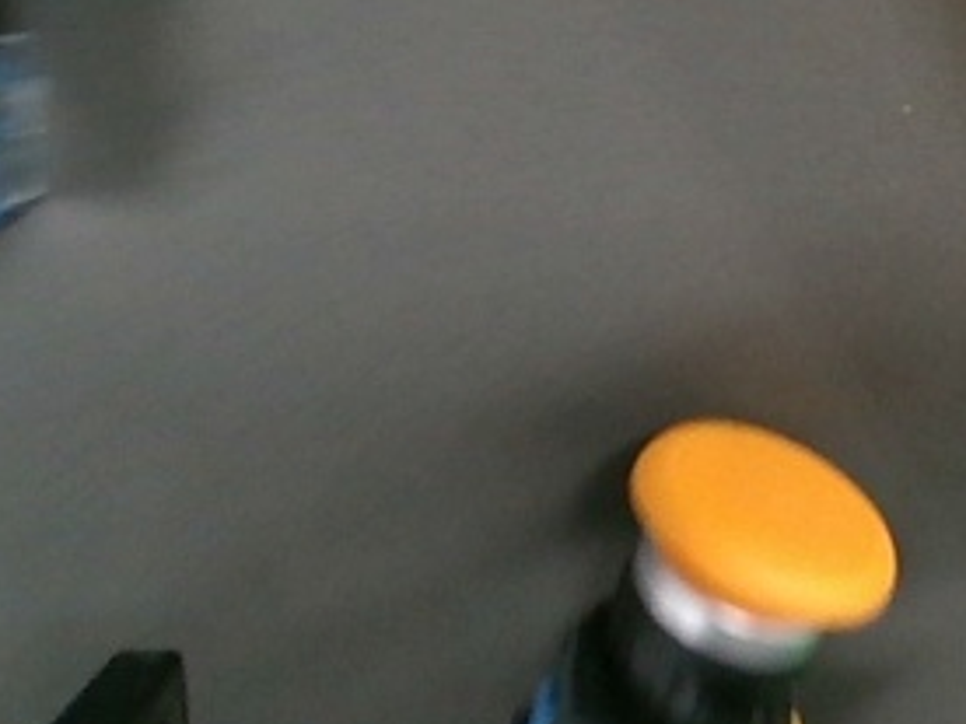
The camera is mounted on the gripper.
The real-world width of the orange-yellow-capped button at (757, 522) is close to 3.8 centimetres.
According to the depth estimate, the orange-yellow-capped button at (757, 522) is 18.0 centimetres from the camera.
